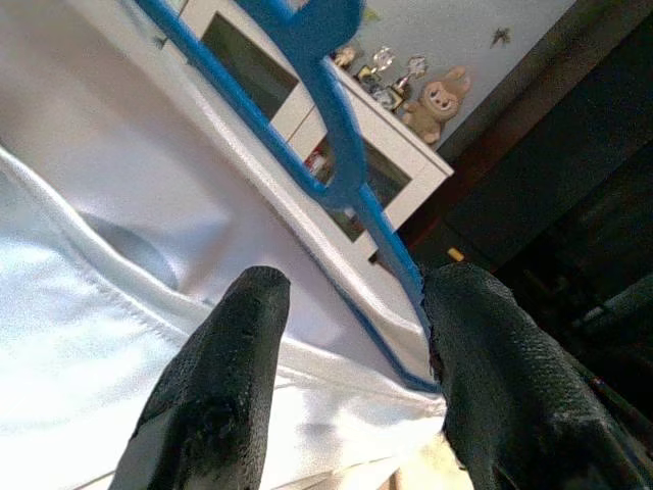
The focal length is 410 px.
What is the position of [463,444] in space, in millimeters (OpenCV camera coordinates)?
(25, 37, 74)

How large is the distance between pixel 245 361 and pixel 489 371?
0.040 metres

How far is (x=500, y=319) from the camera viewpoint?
0.238 feet

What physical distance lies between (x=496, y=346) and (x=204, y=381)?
47mm

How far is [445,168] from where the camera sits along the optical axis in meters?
1.026

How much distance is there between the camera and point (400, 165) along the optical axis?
1.038 m

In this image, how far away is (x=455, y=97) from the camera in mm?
1196

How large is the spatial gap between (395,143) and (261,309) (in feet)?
3.258

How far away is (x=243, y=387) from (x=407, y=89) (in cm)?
129.4

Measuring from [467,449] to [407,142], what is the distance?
1003 mm

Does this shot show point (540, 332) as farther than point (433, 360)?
No

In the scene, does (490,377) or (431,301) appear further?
(431,301)

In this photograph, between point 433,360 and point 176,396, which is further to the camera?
point 433,360

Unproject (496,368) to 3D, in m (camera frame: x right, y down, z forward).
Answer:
(0.027, 0.020, 0.065)

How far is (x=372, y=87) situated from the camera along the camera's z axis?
3.339ft

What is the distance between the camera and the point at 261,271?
100 mm

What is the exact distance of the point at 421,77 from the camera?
1230 mm

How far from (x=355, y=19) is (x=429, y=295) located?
0.059m

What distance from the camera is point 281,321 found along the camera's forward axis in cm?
9.0

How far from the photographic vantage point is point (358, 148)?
9.9 centimetres

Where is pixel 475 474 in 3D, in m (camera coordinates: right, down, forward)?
(0.025, 0.039, 0.069)
